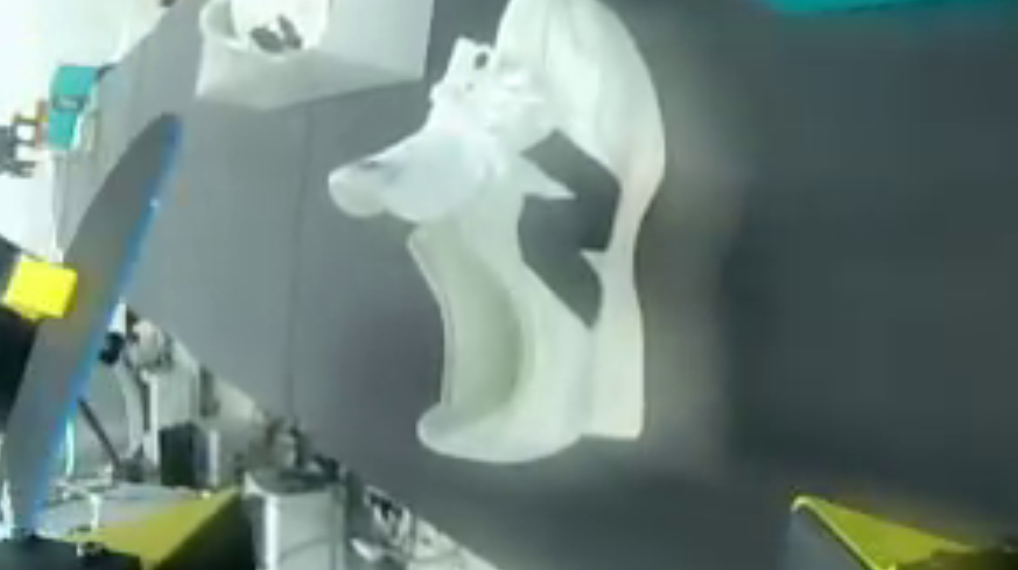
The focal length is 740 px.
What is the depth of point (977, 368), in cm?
27.6
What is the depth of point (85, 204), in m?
2.35
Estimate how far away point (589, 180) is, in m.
0.41
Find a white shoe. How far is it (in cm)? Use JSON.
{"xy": [540, 375], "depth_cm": 37.7}
